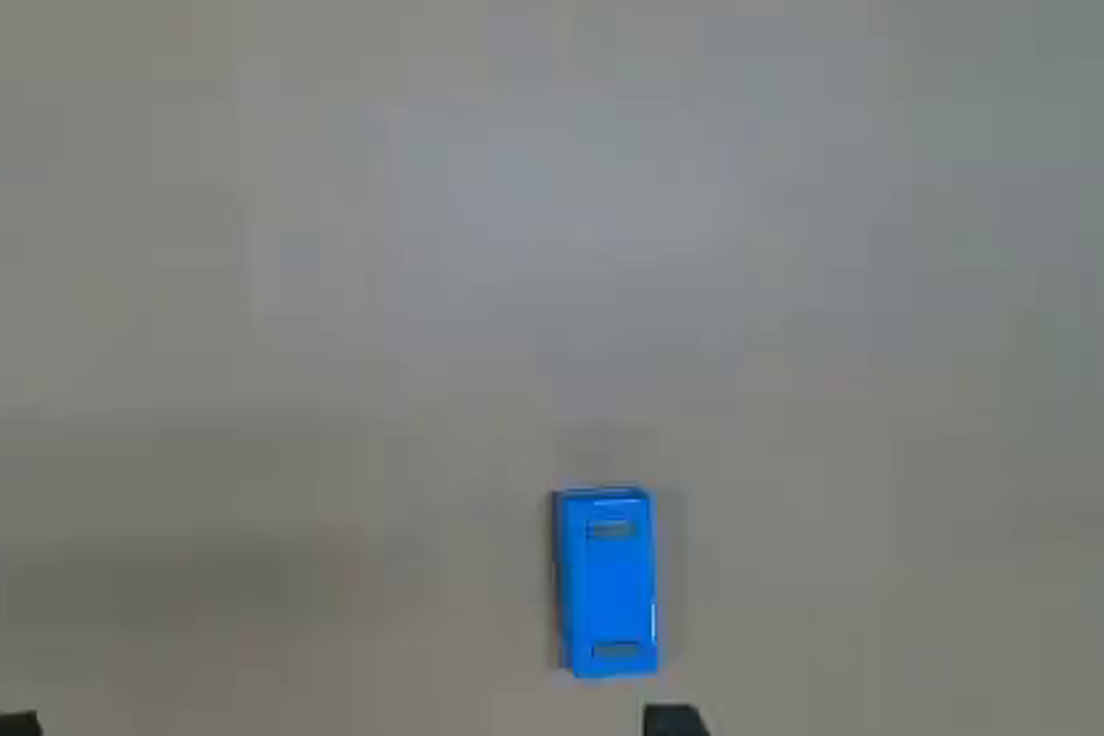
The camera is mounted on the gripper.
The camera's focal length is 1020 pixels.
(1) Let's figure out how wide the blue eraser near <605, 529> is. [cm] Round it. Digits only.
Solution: 6
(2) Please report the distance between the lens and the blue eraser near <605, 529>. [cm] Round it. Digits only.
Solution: 60
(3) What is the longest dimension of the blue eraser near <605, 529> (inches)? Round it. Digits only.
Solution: 4
